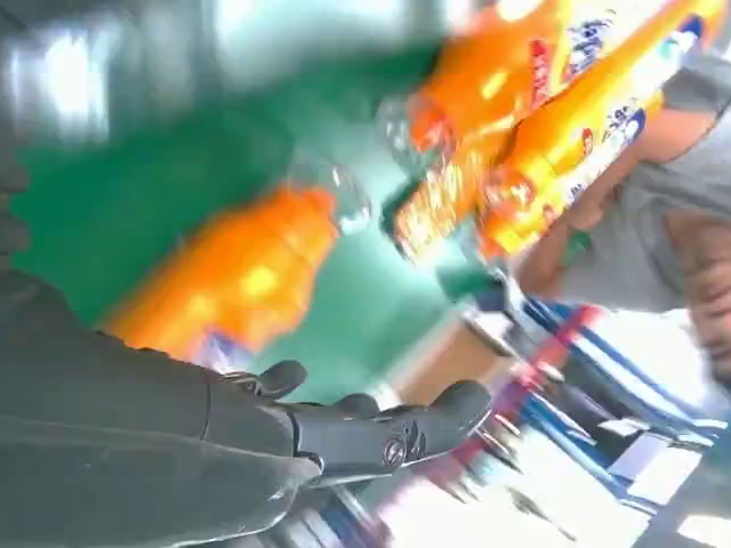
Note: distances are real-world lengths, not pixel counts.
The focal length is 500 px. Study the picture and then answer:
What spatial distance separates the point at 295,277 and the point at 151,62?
13.7cm

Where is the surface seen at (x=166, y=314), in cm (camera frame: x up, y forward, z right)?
(-2.2, 27.0, -10.9)

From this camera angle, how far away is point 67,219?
23.7 cm

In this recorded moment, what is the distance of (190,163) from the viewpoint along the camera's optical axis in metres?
0.27

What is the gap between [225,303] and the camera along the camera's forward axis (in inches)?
10.90

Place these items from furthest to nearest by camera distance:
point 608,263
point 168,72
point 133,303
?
point 608,263, point 133,303, point 168,72

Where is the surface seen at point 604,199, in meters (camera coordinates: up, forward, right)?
(0.131, 0.865, 0.420)

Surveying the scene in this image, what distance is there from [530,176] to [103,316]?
39.6 cm

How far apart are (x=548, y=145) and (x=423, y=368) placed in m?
0.64

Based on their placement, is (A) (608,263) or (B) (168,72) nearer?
(B) (168,72)

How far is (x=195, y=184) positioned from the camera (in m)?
0.28

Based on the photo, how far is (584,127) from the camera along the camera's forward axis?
476 millimetres

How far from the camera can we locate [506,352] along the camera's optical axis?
0.97m

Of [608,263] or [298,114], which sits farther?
[608,263]

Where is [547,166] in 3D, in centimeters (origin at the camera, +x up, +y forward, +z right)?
(10.7, 49.0, 18.1)

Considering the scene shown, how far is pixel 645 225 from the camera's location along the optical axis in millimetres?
835

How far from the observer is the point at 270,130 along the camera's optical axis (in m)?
0.29

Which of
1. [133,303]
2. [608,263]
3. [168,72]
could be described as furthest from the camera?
[608,263]

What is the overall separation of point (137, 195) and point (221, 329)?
8.5 centimetres

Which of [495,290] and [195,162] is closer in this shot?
[195,162]

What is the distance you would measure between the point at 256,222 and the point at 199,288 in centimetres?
4.9

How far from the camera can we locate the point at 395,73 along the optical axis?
0.33m

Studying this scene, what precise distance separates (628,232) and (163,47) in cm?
84.4
